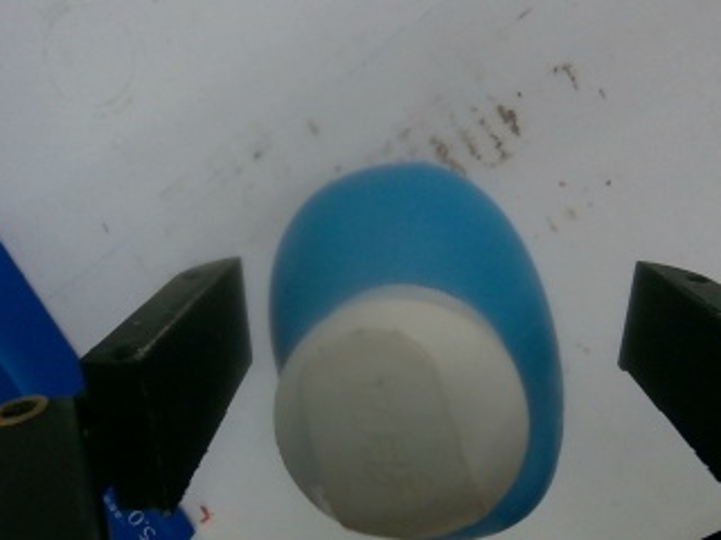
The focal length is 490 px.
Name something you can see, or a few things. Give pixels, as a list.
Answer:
- blue bottle [417,246]

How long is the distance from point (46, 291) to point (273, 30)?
0.189 metres

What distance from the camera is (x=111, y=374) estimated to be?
0.069 m

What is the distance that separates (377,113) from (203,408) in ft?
0.603

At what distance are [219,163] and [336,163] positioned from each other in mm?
61

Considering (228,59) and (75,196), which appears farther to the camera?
(75,196)

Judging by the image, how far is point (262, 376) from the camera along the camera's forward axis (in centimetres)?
26.8

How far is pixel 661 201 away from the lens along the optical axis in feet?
0.731

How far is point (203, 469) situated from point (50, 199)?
0.561 ft

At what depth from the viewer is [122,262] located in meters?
0.271

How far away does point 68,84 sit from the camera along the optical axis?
0.261 meters

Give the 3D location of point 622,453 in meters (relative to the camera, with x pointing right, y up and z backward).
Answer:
(0.135, -0.095, -0.243)

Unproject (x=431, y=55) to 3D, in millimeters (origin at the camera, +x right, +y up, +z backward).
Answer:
(34, 102, -230)

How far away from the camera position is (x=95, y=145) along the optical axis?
0.263m

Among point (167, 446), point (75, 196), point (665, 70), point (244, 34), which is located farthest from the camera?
point (75, 196)

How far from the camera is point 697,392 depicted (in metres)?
0.080

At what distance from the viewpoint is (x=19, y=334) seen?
0.840 feet
